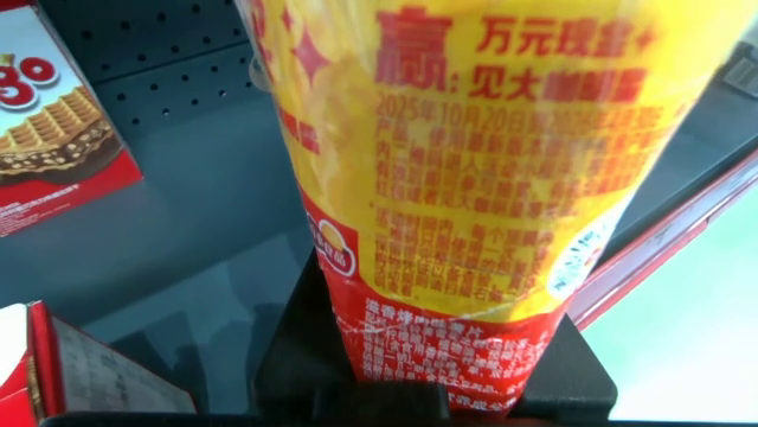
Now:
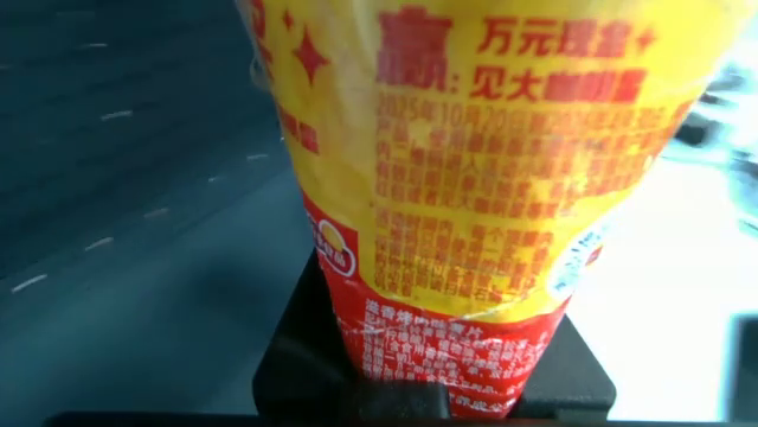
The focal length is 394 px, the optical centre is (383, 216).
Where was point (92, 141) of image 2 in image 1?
out of view
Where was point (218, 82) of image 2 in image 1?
out of view
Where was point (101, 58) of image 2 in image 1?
out of view
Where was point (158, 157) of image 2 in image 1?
out of view
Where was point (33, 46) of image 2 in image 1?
out of view
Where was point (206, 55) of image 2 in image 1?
out of view
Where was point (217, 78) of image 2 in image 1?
out of view
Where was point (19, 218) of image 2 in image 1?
out of view
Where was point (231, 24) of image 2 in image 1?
out of view
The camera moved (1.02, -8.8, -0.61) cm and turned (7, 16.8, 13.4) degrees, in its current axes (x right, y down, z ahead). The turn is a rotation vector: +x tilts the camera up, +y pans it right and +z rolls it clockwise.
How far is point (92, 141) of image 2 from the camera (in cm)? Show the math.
Match in image 1: out of view, so can't triangulate
Estimated depth ≈ 26.0 cm
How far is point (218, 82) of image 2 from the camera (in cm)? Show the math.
Match in image 1: out of view, so can't triangulate
Estimated depth ≈ 32.6 cm
